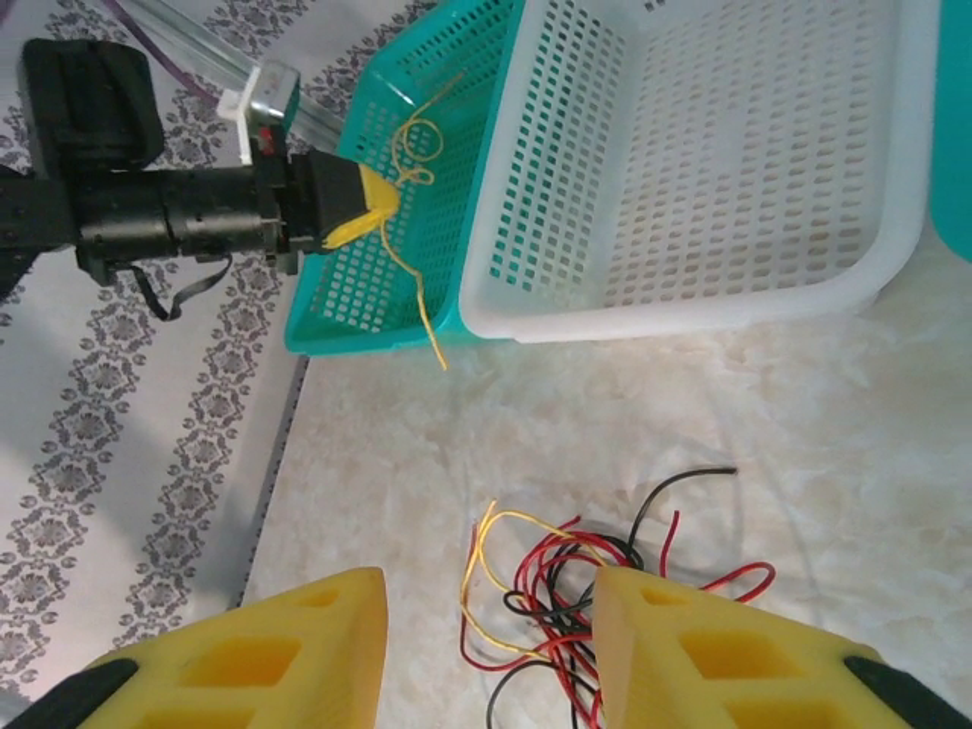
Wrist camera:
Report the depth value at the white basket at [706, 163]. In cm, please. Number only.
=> 41.9
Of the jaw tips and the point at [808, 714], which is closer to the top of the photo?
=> the jaw tips
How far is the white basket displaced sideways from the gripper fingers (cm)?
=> right by 15.7
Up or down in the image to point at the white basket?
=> up
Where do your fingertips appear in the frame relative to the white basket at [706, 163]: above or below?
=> below
